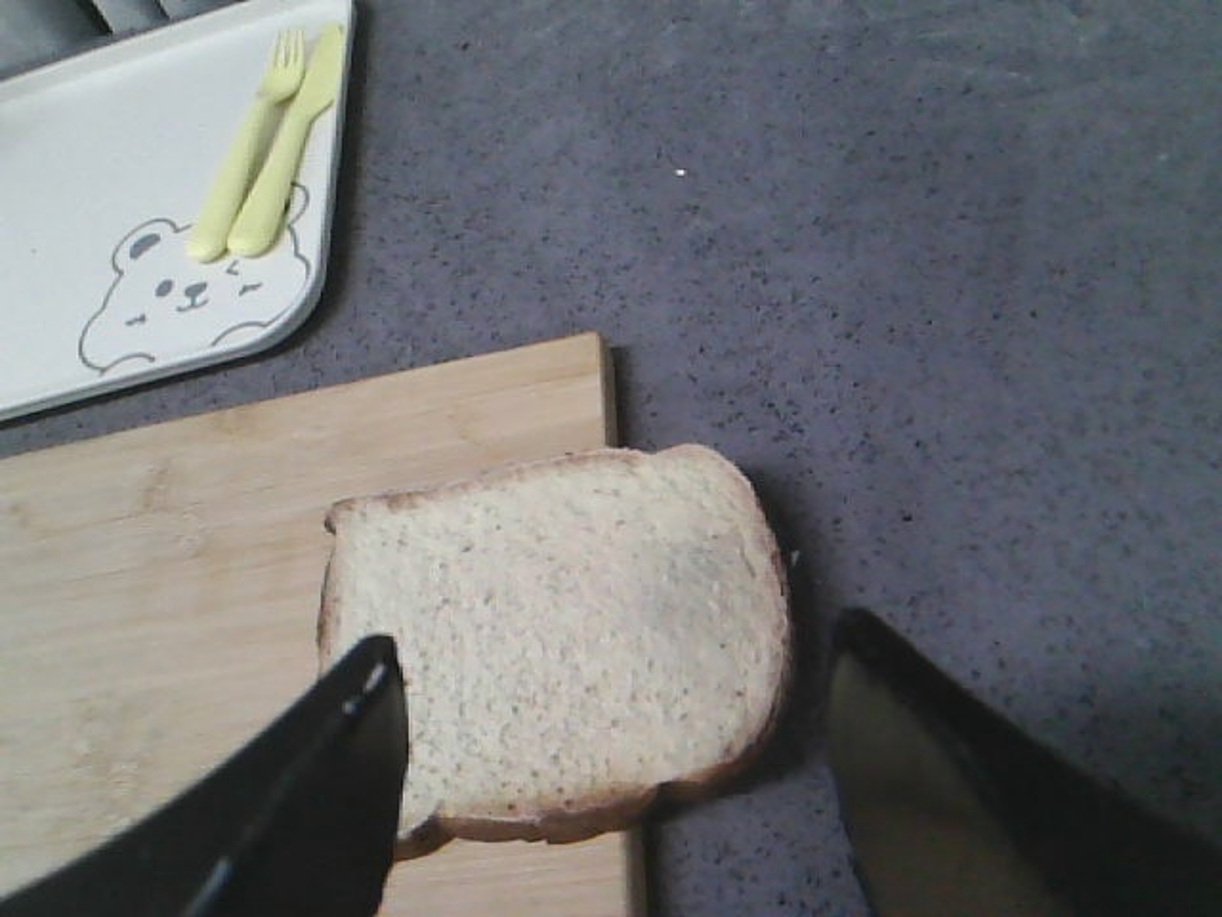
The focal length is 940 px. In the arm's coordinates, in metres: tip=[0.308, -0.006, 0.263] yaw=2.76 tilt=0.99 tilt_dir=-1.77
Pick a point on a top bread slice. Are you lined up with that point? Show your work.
Top bread slice: pixel (583, 610)
Where the gripper would land if lowered straight down: (797, 903)
Gap right in the picture ≈ -0.045 m
Gap up in the picture ≈ 0.070 m
Picture right, in the arm's axes = (cos(yaw), sin(yaw)) = (cos(2.76), sin(2.76)) = (-0.928, 0.372)
Picture up, in the arm's axes = (-sin(yaw), cos(yaw)) = (-0.372, -0.928)
Move = gap right × picture right + gap up × picture up = -0.045 × (-0.928, 0.372) + 0.070 × (-0.372, -0.928) = (0.016, -0.082) m
Goal = tip + move = (0.308, -0.006) + (0.016, -0.082) = (0.324, -0.088) m
Distance to move = √(0.016² + (-0.082)²) = 0.084 m
Lined up (within 0.02 m)? 0.084 ≥ 0.02, so no
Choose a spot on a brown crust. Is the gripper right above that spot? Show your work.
Brown crust: pixel (600, 812)
Where the gripper would land if lowered straight down: (797, 903)
Gap right in the picture ≈ -0.043 m
Gap up in the picture ≈ 0.017 m
Picture right, in the arm's axes = (cos(yaw), sin(yaw)) = (cos(2.76), sin(2.76)) = (-0.928, 0.372)
Picture up, in the arm's axes = (-sin(yaw), cos(yaw)) = (-0.372, -0.928)
Move = gap right × picture right + gap up × picture up = -0.043 × (-0.928, 0.372) + 0.017 × (-0.372, -0.928) = (0.034, -0.032) m
Goal = tip + move = (0.308, -0.006) + (0.034, -0.032) = (0.342, -0.038) m
Distance to move = √(0.034² + (-0.032)²) = 0.047 m
Lined up (within 0.02 m)? 0.047 ≥ 0.02, so no
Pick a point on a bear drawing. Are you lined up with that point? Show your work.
Bear drawing: pixel (172, 304)
Where the gripper would land if lowered straight down: (797, 903)
Gap right in the picture ≈ -0.248 m
Gap up in the picture ≈ 0.256 m
Picture right, in the arm's axes = (cos(yaw), sin(yaw)) = (cos(2.76), sin(2.76)) = (-0.928, 0.372)
Picture up, in the arm's axes = (-sin(yaw), cos(yaw)) = (-0.372, -0.928)
Move = gap right × picture right + gap up × picture up = -0.248 × (-0.928, 0.372) + 0.256 × (-0.372, -0.928) = (0.135, -0.330) m
Goal = tip + move = (0.308, -0.006) + (0.135, -0.330) = (0.443, -0.336) m
Distance to move = √(0.135² + (-0.330)²) = 0.357 m
Lined up (within 0.02 m)? 0.357 ≥ 0.02, so no
